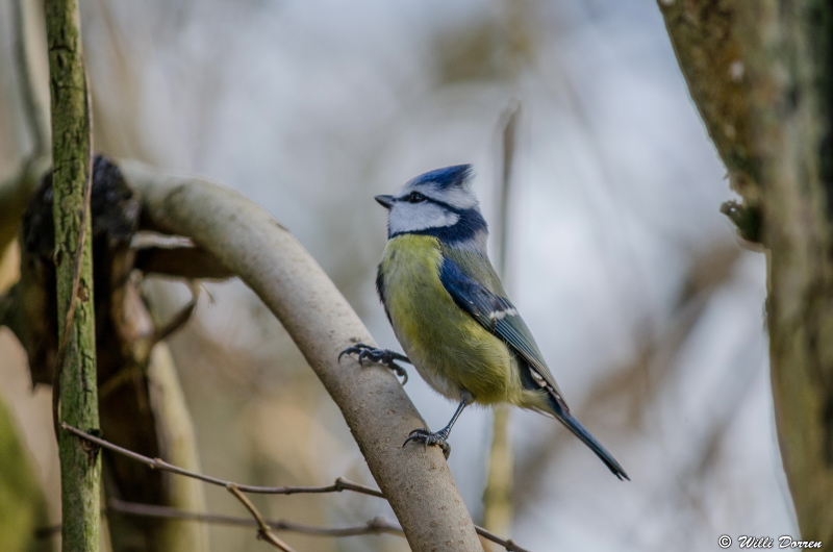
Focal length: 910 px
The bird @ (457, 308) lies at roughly 28 cm from the camera.
